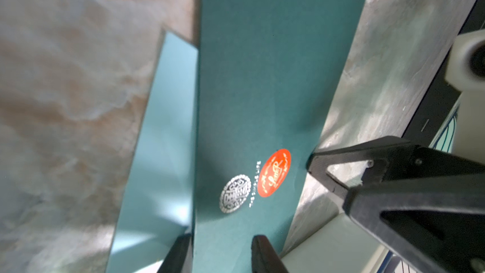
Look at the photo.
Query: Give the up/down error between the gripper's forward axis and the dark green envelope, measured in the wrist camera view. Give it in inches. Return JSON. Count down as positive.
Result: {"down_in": -3.7}
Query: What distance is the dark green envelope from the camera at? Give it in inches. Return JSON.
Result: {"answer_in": 3.0}
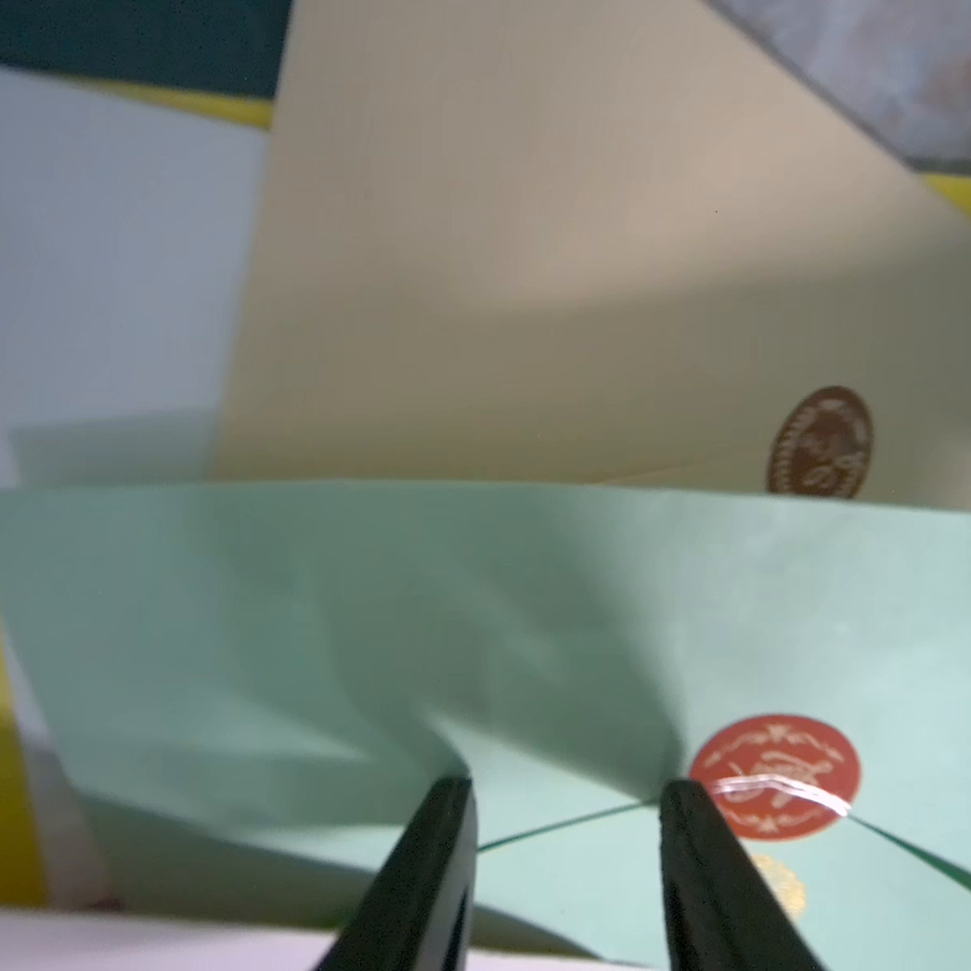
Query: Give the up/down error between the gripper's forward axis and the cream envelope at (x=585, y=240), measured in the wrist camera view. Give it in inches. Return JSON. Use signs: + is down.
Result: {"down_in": -3.2}
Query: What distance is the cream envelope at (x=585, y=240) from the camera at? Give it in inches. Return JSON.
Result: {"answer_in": 3.6}
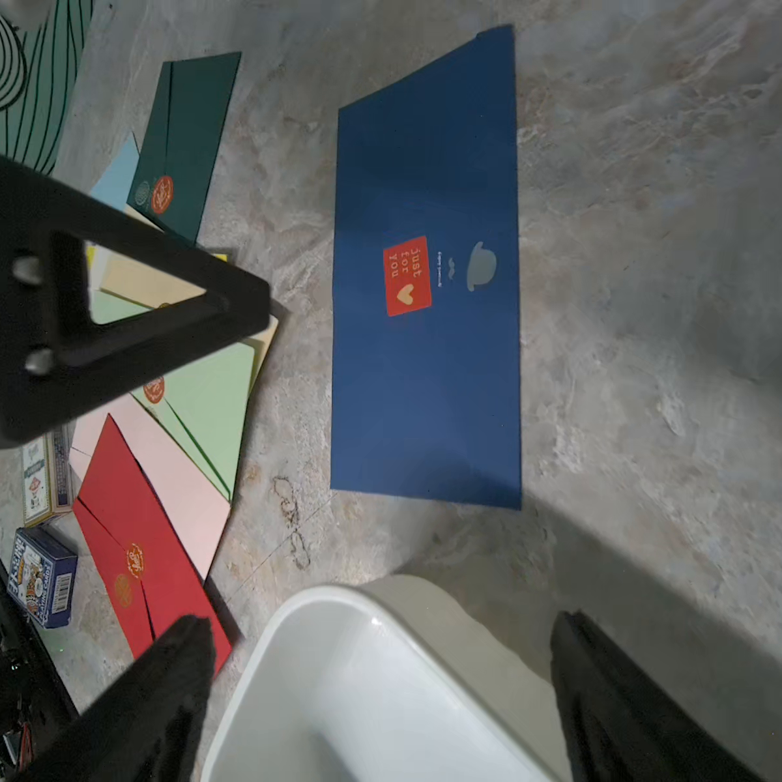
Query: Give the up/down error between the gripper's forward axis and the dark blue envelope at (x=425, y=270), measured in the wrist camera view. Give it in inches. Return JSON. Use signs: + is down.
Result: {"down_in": -1.5}
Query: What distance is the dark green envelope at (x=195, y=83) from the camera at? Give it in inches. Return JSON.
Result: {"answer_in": 13.6}
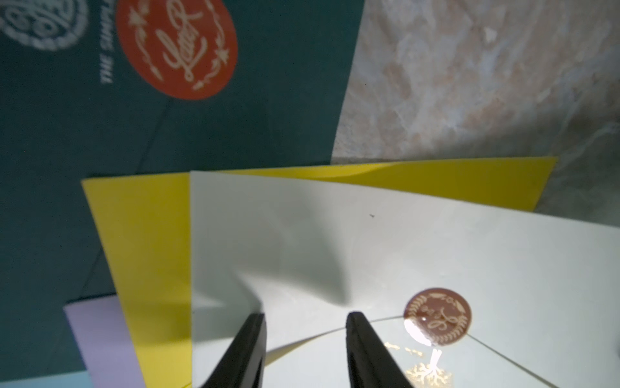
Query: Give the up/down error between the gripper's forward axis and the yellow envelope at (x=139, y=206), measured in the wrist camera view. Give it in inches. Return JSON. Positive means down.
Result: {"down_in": -1.9}
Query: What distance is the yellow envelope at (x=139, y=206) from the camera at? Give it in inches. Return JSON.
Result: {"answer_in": 3.2}
